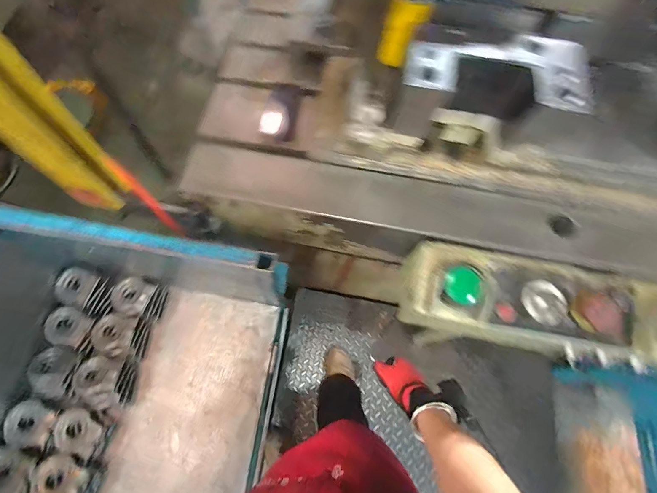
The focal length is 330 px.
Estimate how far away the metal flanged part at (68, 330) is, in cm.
88.2
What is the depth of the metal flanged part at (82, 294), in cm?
91.8
